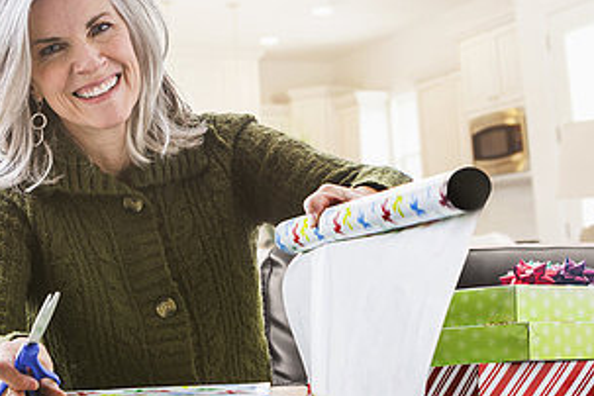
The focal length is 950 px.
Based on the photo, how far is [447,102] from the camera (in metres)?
7.35

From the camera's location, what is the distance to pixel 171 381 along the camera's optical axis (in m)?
1.10

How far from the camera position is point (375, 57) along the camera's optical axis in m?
8.24

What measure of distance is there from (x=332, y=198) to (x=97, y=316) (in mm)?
369

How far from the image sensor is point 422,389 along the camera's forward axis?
64cm

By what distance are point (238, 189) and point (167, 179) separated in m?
0.11

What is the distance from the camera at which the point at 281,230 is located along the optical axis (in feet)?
3.08

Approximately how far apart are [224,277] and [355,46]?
7.26 m

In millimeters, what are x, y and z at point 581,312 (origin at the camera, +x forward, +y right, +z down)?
(1378, 408, 165)

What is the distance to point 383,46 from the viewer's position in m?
8.14

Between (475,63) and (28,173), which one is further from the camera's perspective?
(475,63)

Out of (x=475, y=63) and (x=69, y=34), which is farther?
(x=475, y=63)

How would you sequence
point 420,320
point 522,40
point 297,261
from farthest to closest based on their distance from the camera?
point 522,40
point 297,261
point 420,320

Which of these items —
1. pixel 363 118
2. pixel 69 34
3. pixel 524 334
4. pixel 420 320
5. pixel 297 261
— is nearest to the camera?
pixel 420 320

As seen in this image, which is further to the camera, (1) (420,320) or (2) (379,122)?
(2) (379,122)

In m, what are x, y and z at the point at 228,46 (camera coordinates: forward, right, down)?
(7.78, -0.57, -1.25)

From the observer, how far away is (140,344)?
1.10 meters

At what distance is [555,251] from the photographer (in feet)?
5.92

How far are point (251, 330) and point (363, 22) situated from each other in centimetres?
658

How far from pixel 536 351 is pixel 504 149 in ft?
17.2

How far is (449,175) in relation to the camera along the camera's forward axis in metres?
0.63

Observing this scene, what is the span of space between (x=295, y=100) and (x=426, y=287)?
25.3 feet

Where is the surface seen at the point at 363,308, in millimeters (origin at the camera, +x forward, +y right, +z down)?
(731, 51, 86)
